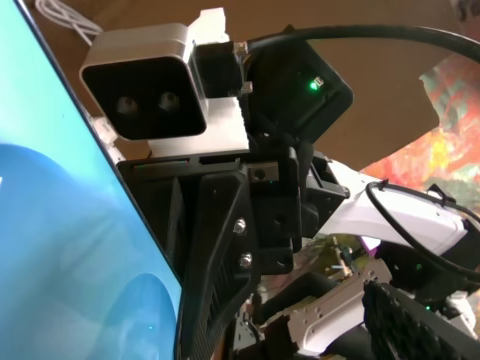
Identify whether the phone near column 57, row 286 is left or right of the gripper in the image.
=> Left
